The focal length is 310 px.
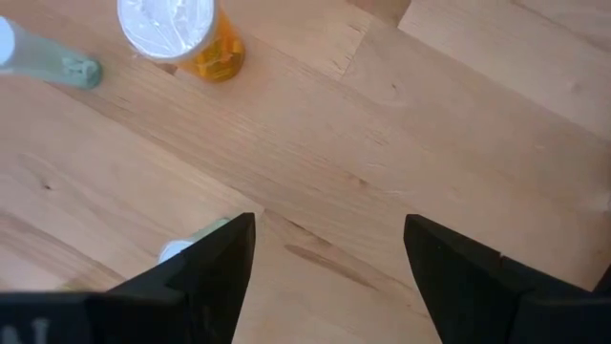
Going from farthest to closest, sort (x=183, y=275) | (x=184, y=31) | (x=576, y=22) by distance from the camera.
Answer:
(x=576, y=22)
(x=184, y=31)
(x=183, y=275)

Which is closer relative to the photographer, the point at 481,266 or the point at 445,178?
the point at 481,266

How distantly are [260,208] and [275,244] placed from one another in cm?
2.6

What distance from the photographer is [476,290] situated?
0.225ft

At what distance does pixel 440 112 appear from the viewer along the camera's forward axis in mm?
197

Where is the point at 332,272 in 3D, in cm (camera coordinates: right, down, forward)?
(1.9, 6.7, 20.8)

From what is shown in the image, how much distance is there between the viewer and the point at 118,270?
0.715 ft

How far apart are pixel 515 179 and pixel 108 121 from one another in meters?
0.273

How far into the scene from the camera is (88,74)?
0.202 m

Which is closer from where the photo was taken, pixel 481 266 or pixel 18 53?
pixel 481 266

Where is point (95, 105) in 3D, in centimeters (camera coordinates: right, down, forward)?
(-14.3, -4.6, 21.2)

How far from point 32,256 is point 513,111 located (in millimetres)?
344

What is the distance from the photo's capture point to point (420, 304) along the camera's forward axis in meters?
0.205

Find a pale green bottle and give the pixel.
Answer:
(186, 246)

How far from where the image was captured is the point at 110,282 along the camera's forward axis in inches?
8.62

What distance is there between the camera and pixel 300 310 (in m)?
0.211

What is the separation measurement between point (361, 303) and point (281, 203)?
3.41 inches

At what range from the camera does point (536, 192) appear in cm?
19.5
